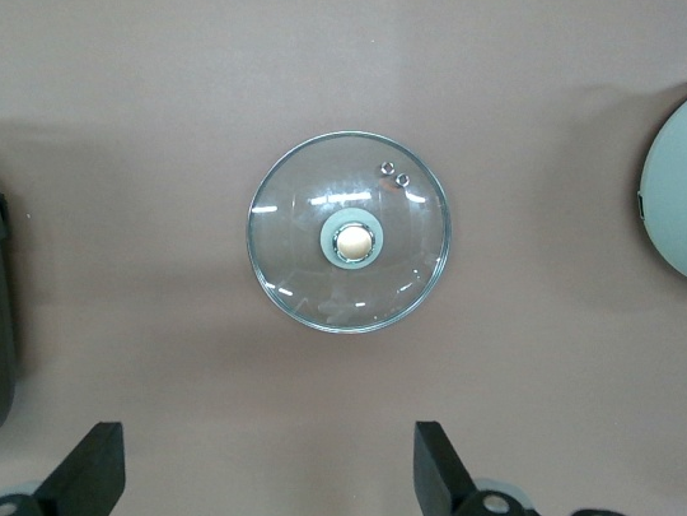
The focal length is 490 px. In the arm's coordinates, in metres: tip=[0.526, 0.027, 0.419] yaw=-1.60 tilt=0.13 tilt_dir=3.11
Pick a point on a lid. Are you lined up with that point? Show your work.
Lid: at (350, 221)
Spot straight below the gripper: (292, 222)
Offset right in the picture: about 0.065 m
Offset up in the picture: about 0.005 m
Picture right, in the arm's axes = (cos(yaw), sin(yaw)) = (cos(-1.60), sin(-1.60)) = (-0.029, -1.000)
Picture up, in the arm's axes = (-sin(yaw), cos(yaw)) = (1.000, -0.029)
Move = offset right * picture right + offset up * picture up = 0.065 * (-0.029, -1.000) + 0.005 * (1.000, -0.029) = (0.003, -0.065) m
Goal = tip + move = (0.526, 0.027) + (0.003, -0.065) = (0.529, -0.038) m
Length of the move = sqrt(0.003^2 + (-0.065)^2) = 0.065 m
Lined up (within 0.02 m)? 0.065 >= 0.02, so no
